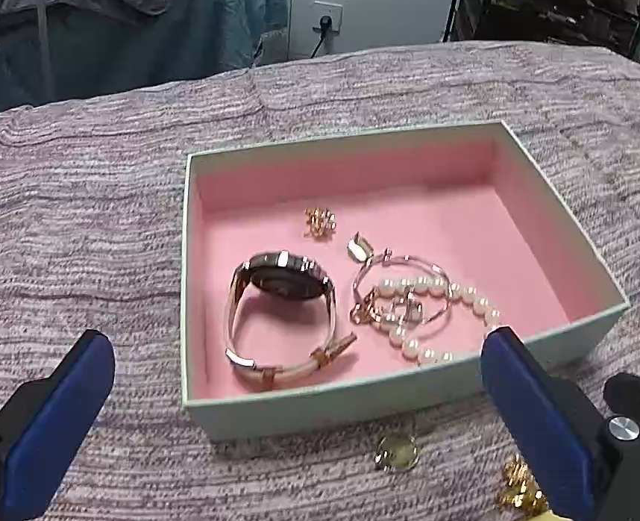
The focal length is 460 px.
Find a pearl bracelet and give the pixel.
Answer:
[446, 316]

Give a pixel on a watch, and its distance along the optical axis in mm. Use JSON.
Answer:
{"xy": [282, 308], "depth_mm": 238}

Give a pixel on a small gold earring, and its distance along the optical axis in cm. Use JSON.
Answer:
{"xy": [319, 222], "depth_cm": 26.5}

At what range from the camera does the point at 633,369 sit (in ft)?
0.669

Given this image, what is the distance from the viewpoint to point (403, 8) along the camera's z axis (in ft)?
3.880

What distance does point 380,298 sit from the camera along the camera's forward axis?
0.792 ft

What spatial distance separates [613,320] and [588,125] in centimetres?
23.9

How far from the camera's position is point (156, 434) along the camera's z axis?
189 millimetres

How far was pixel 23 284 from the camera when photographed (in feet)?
0.735

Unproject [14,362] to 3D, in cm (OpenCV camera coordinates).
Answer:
(-15.4, 5.8, 19.3)

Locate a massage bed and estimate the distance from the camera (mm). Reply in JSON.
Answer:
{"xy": [73, 2], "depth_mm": 582}

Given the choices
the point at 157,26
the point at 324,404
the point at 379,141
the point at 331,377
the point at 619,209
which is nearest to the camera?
the point at 324,404

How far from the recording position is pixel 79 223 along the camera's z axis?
26.1 centimetres

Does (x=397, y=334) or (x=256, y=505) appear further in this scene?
(x=397, y=334)

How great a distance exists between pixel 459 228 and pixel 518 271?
0.046 metres

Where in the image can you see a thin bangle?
(394, 278)

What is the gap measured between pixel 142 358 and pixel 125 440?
0.045 m

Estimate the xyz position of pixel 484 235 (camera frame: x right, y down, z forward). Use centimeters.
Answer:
(10.1, -1.3, 26.9)

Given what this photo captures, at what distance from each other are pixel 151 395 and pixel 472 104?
12.77 inches

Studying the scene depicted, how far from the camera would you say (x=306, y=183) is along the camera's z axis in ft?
0.899

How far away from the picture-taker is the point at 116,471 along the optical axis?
173 millimetres

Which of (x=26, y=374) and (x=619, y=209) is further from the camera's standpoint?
(x=619, y=209)
